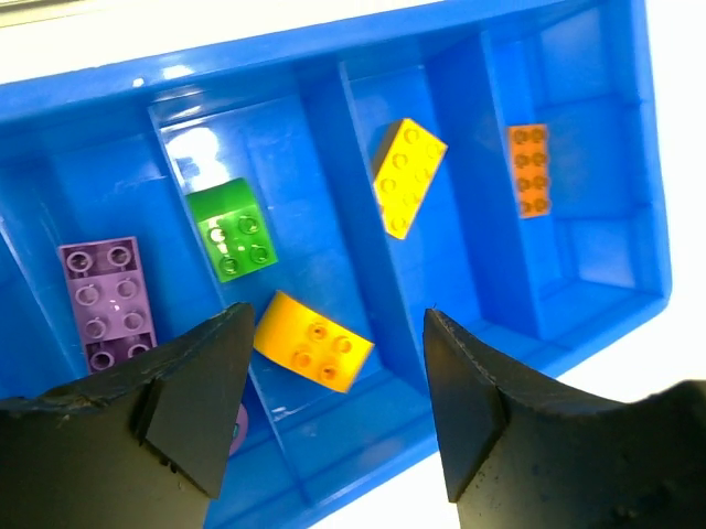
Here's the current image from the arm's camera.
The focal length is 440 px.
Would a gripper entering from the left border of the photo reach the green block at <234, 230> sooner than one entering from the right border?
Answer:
yes
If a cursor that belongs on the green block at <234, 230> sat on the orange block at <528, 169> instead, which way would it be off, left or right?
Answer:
right
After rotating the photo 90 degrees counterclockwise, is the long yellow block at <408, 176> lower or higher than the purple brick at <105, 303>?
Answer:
higher
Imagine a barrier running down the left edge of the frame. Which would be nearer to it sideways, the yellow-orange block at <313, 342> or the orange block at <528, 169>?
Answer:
the yellow-orange block
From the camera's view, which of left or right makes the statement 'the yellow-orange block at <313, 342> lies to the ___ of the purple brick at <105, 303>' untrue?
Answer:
left
